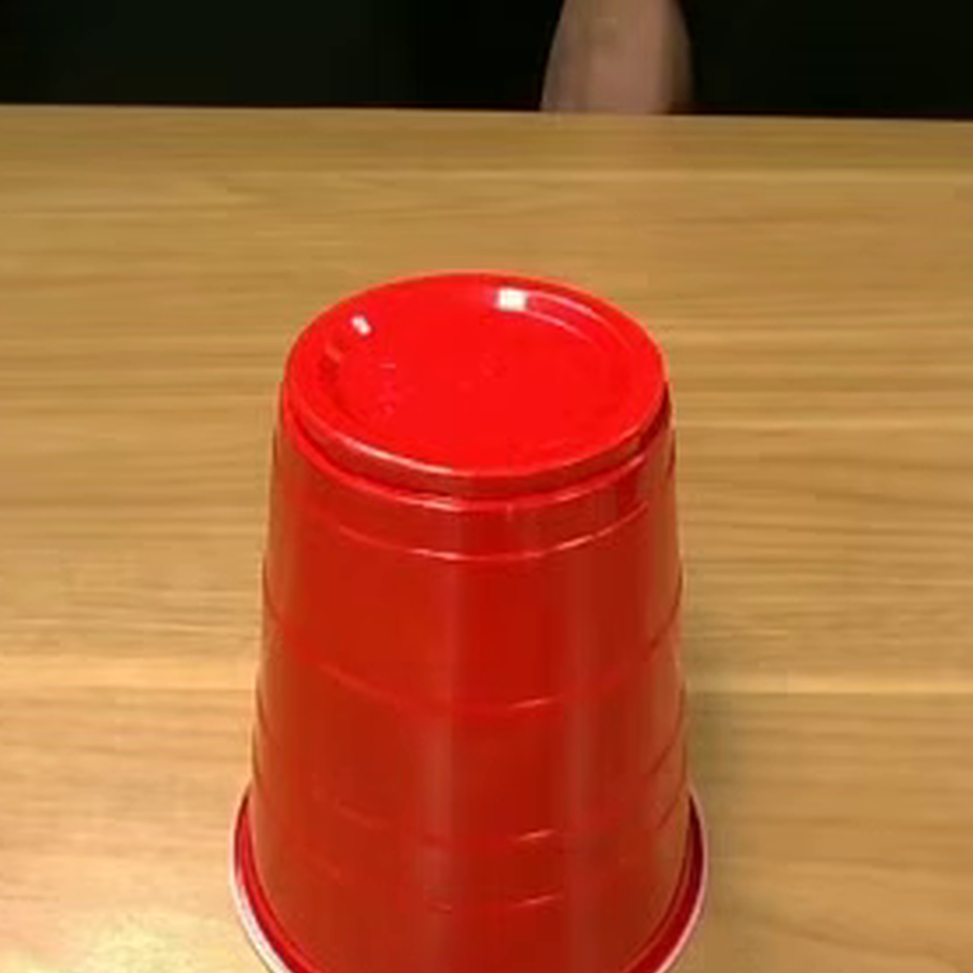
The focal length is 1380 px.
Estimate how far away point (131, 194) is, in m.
0.54
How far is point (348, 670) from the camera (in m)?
0.21
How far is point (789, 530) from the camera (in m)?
0.37
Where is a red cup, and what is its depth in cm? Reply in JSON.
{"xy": [470, 827], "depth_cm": 22.0}
